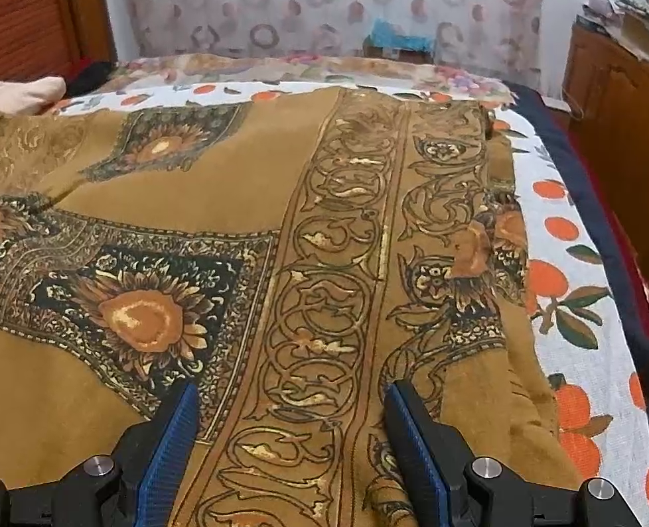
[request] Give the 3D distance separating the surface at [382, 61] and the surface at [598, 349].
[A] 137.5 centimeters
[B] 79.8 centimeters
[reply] [A] 137.5 centimeters
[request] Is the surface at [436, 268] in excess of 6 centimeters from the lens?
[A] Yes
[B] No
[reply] [A] Yes
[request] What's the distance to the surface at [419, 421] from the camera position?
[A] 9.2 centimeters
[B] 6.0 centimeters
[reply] [A] 9.2 centimeters
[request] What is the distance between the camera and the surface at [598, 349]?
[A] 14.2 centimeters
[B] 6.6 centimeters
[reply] [A] 14.2 centimeters
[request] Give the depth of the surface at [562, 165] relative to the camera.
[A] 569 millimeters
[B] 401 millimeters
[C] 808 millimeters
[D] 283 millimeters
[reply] [C] 808 millimeters
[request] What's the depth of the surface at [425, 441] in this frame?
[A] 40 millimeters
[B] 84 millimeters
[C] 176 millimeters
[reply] [B] 84 millimeters
